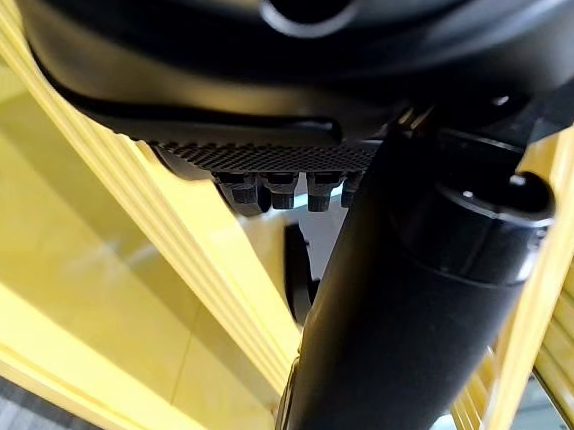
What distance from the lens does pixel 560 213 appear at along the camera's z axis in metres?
0.32

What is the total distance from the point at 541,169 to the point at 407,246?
0.35 m

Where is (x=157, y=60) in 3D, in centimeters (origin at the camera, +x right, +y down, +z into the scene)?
(-2.1, -2.5, 5.3)

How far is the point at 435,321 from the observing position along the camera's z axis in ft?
0.20

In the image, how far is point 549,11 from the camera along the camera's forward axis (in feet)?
0.14

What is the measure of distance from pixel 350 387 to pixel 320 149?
0.190 ft

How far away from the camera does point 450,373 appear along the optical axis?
63mm

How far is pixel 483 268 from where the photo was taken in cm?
5.4

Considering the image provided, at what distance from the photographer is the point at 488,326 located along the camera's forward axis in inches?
2.35

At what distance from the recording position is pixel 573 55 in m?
0.05

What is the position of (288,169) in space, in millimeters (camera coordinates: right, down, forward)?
(1, -13, 87)

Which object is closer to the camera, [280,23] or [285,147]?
[280,23]

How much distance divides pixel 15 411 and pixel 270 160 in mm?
809

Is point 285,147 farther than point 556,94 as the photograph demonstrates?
Yes

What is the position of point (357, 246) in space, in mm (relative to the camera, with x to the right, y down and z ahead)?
(15, 7, 65)

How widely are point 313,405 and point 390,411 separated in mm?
20

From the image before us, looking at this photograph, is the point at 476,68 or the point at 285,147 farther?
the point at 285,147

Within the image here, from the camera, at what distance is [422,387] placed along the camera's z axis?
65 millimetres

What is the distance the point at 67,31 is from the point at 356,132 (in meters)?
0.05

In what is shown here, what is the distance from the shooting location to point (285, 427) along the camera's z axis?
0.09 meters

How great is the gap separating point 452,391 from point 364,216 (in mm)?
45
